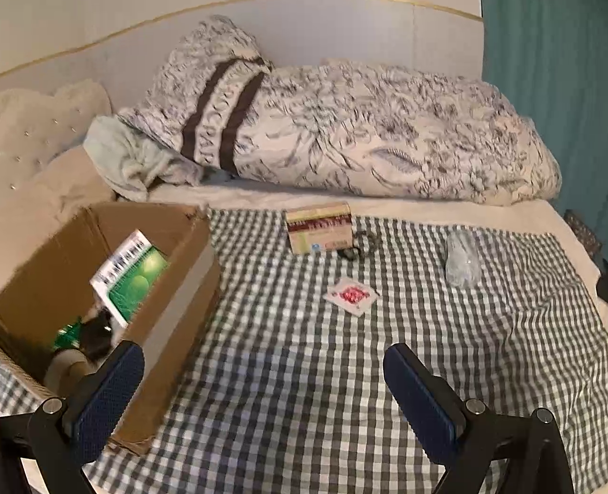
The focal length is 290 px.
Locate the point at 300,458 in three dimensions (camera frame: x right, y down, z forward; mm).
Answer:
(4, 210, 237)

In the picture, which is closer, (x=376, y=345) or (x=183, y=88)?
(x=376, y=345)

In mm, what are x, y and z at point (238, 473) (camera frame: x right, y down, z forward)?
(-57, 223, 219)

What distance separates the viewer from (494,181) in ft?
1.933

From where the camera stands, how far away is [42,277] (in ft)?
0.912

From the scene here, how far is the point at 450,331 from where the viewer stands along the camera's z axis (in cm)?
36.2

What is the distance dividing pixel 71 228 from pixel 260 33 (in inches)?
46.30

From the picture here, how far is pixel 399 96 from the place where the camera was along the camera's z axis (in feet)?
2.327

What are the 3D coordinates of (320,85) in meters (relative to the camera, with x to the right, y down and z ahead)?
(0.052, -0.401, 0.652)

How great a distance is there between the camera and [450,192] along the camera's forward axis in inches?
23.37

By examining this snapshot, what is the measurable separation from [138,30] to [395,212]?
5.007ft

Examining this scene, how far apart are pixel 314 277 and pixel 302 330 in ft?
0.342

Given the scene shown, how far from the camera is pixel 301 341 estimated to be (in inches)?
14.05

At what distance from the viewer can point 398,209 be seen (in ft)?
1.997

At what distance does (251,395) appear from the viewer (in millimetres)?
299

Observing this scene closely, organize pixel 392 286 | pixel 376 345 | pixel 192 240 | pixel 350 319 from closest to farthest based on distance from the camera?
pixel 192 240 < pixel 376 345 < pixel 350 319 < pixel 392 286

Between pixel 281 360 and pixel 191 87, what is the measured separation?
638 mm

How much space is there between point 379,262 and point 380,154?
9.18 inches

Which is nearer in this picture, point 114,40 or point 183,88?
point 183,88

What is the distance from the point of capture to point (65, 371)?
26.6cm

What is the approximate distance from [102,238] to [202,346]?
0.250 m

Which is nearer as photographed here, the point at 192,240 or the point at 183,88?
the point at 192,240

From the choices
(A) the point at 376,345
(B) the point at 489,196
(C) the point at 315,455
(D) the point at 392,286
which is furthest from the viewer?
(B) the point at 489,196
